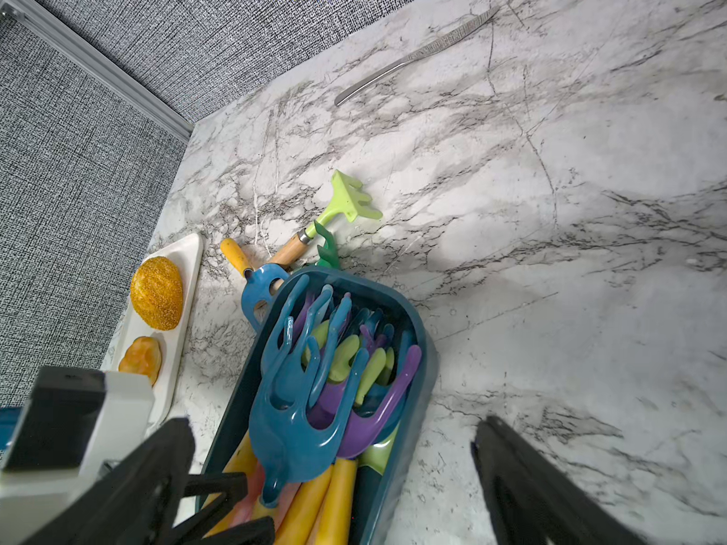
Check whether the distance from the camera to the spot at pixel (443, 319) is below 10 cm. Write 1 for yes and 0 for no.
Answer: 0
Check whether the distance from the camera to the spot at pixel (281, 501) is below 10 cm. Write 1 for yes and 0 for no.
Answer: 0
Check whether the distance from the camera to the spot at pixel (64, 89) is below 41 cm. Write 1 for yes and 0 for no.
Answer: 0
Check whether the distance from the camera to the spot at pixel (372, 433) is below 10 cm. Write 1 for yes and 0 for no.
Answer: 0
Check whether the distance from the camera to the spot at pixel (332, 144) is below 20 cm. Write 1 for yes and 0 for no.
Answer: 0
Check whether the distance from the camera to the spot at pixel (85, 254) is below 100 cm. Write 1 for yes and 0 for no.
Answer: 1
